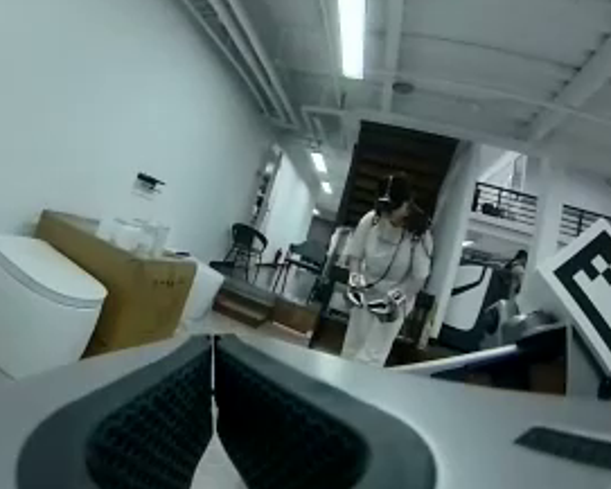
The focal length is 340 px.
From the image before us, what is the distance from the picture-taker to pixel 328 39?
268.1 cm

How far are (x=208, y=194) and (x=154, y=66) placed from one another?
175.2cm

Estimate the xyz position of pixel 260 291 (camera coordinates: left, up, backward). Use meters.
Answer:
(0.505, -0.556, -3.994)

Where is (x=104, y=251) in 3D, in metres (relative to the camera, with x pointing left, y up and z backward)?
(0.954, -0.067, -1.474)

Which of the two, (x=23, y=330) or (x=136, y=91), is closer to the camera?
(x=23, y=330)

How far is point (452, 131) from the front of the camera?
3887 mm

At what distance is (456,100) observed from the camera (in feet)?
11.604

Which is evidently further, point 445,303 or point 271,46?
point 445,303

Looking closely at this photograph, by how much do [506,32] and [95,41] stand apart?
9.951 ft

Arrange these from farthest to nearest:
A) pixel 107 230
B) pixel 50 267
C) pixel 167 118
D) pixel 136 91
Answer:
pixel 167 118 → pixel 136 91 → pixel 107 230 → pixel 50 267

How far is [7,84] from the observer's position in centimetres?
111.8

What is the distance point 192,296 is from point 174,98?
1741mm

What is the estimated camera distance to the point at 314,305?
416.5 centimetres

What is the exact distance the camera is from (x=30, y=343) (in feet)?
3.582

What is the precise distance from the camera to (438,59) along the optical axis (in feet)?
9.594

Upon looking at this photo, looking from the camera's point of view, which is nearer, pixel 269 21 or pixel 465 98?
pixel 269 21

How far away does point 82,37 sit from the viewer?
142.5 cm

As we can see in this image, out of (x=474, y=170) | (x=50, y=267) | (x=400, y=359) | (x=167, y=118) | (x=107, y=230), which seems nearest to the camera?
(x=50, y=267)

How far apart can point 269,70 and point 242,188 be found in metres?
1.862

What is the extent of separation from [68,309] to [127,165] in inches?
57.52

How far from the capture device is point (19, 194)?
1434 mm

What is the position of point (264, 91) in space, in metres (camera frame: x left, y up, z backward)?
(0.425, 1.804, -3.753)

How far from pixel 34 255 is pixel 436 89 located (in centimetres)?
375.5
